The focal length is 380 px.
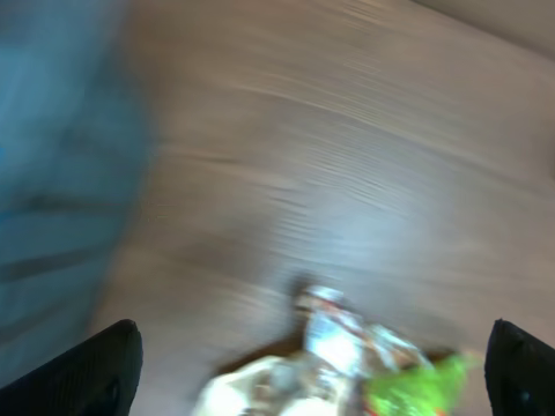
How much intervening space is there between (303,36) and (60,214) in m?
0.327

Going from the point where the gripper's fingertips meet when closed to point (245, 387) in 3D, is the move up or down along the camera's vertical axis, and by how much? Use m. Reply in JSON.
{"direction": "down", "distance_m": 0.142}

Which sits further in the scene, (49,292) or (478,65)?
(478,65)

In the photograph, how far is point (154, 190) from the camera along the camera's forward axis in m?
0.414

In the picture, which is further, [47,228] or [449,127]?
[449,127]

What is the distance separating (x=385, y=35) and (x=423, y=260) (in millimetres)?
271

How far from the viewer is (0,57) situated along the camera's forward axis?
0.413 m

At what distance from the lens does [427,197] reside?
1.400 ft

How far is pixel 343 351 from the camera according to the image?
1.187 feet

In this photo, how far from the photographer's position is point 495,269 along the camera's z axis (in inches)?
16.72

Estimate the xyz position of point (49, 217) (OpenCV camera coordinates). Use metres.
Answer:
(-0.232, 0.010, 0.401)

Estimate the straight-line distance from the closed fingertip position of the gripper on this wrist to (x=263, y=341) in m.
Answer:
0.333

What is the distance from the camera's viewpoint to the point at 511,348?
0.075 metres

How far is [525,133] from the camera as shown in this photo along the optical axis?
43.8 centimetres

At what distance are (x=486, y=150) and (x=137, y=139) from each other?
403mm

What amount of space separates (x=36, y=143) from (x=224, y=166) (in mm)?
193

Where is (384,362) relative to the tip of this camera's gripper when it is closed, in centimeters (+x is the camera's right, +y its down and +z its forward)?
(10.3, 12.4, 28.1)

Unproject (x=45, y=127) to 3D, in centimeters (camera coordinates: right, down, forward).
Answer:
(-24.1, -8.4, 41.0)

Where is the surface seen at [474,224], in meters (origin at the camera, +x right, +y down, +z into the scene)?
(0.234, 0.020, 0.427)

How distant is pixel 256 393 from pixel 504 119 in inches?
16.67

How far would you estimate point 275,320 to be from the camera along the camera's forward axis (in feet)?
1.346

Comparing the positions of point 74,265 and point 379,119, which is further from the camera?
point 379,119

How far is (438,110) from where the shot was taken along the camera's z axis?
0.435 meters

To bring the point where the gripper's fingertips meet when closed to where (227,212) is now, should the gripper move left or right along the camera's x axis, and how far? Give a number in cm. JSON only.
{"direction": "left", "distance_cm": 6.1}

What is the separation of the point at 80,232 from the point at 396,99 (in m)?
0.377
